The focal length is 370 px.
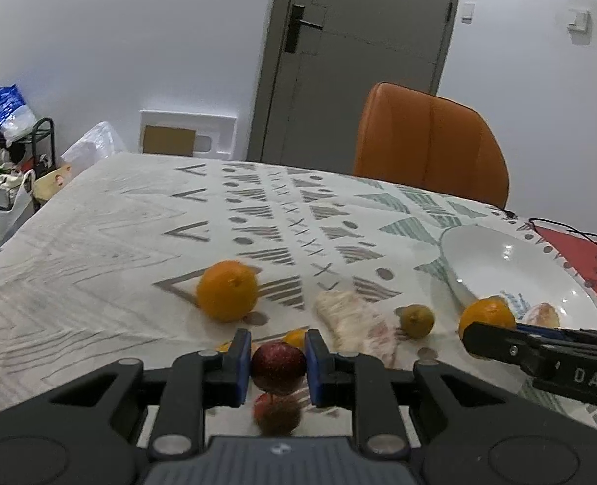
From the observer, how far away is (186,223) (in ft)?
1.144

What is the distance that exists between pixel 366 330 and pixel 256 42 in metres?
1.596

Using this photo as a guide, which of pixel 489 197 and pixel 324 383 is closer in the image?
pixel 324 383

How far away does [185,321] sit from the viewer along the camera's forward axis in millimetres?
237

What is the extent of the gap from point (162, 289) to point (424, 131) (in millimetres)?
786

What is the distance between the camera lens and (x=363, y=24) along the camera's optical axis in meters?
1.505

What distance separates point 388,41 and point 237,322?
5.735ft

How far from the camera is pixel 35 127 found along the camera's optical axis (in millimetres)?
1288

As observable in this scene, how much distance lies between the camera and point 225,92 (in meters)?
1.586

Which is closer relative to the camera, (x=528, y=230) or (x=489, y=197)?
(x=528, y=230)

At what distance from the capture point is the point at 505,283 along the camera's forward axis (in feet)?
1.214

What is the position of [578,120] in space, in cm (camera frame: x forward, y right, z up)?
(87.9, 91.8, 40.2)

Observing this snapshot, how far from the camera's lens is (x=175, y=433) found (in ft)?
0.199

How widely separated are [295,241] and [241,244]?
0.055m

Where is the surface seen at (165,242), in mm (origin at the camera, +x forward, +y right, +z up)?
(310, -118, 0)

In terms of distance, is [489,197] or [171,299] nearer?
[171,299]

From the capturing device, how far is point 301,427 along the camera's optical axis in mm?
187
